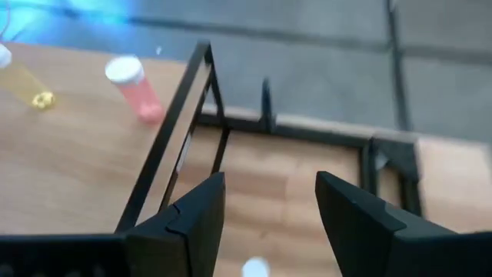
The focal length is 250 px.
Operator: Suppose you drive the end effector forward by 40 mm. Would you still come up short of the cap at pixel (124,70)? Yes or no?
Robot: yes
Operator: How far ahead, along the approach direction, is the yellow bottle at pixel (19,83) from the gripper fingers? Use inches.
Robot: 5.2 in from the fingertips.
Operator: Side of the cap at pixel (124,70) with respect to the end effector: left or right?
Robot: Left for the cap at pixel (124,70).
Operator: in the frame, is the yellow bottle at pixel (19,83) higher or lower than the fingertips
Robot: The yellow bottle at pixel (19,83) is higher in the frame.
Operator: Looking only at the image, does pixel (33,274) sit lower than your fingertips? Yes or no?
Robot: Yes.
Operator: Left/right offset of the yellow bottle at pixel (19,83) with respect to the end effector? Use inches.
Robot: From here, 8.8 in to the left.
